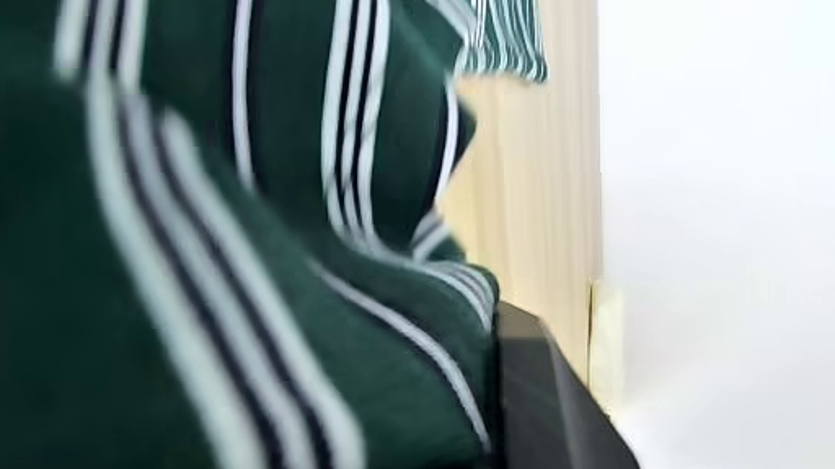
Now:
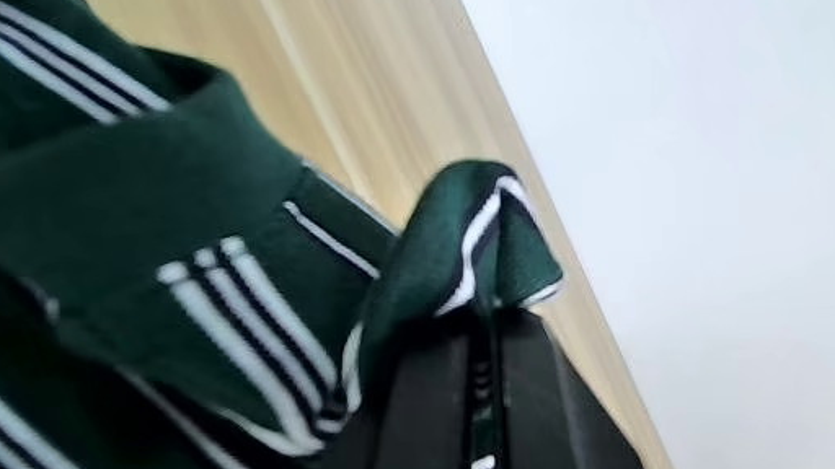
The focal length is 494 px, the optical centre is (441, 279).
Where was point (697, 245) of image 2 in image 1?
[744, 113]
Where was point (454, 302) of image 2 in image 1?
moved
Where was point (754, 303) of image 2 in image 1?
[765, 178]
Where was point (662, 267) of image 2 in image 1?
[707, 126]
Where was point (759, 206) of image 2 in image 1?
[808, 93]
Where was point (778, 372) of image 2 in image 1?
[757, 242]
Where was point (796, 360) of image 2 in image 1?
[775, 236]
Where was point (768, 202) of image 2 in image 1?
[817, 92]
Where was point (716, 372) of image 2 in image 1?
[708, 229]
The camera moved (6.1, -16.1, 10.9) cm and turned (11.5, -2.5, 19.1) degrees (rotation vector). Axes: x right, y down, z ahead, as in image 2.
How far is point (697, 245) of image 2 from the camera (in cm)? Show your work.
In image 1: (744, 113)
Lens distortion: small
Corrected for the turn = (744, 113) rotated by (-11.5, 2.5, -19.1) degrees = (700, 125)
Shift in y = 125 - 245 = -120 px
Pixels from centre = 125 - 279 = -154 px
Depth = (focal length * move down - pixels from centre * move ahead) / shift = (494 * (-16.1) - (-154) * 10.9) / (-120) = (-7953.4 - (-1678.6)) / (-120) = -6274.8 / (-120) = 52.3 cm
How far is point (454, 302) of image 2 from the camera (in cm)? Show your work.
In image 1: it moved, so can't triangulate
Depth by eye ~ 7.9 cm
